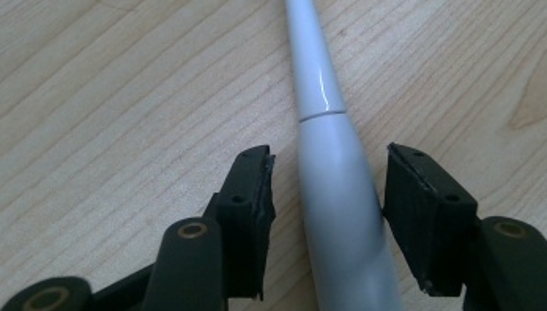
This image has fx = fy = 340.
Of point (262, 161) and point (66, 245), the more distant from the viewpoint is point (66, 245).
From where the picture was taken, the slim grey-white handle seen at (338, 201) is about 88 millimetres away.
The distance between the lens and point (349, 8) is 123 millimetres.
The z-distance from the camera to point (498, 123) is 117 millimetres.
As the crow flies, the slim grey-white handle seen at (338, 201) to point (498, 123) is 74 millimetres.
The camera sees point (169, 142) at a depth of 124 millimetres.
